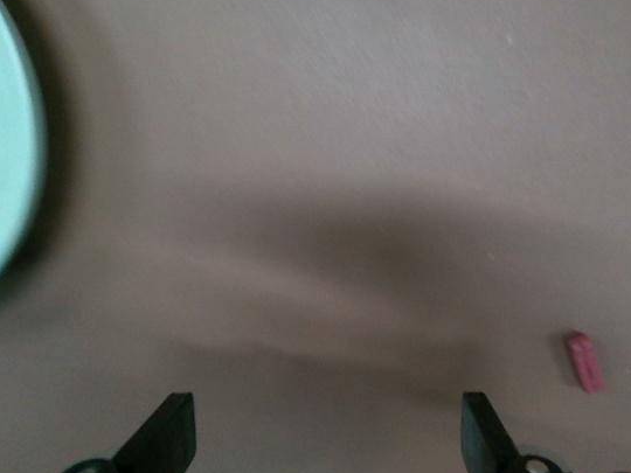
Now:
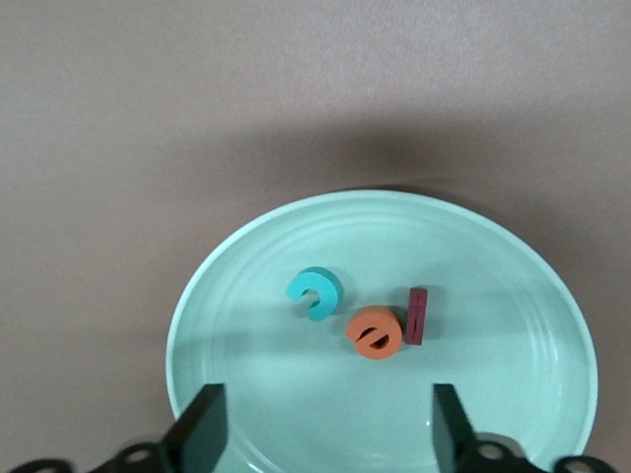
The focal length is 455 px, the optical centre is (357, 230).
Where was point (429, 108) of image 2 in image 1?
out of view
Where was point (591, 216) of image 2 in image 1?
[109, 23]
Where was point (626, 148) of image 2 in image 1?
out of view
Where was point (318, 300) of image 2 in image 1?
out of view
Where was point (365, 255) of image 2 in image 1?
out of view
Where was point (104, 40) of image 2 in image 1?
out of view
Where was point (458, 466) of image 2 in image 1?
on the gripper
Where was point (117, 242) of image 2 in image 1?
out of view
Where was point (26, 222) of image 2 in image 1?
out of view
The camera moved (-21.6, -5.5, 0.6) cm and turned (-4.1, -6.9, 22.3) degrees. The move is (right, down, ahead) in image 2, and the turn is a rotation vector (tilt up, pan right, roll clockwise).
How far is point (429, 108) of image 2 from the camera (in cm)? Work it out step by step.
Match in image 1: out of view, so can't triangulate
Estimated depth ≈ 19.1 cm
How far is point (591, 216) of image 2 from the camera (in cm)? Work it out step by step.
Match in image 1: (109, 23)
Lens distortion: small
With the camera's turn undone = (109, 23) rotated by (4.1, 6.9, -22.3) degrees = (107, 95)
Disparity in x = 107 - 591 = -484 px
Pixels from centre = 107 - 357 = -250 px
Depth = (focal length × move right - pixels from centre × move ahead) / disparity = (455 × (-21.6) - (-250) × 0.6) / (-484) = (-9828 - (-150)) / (-484) = -9678 / (-484) = 20.0 cm
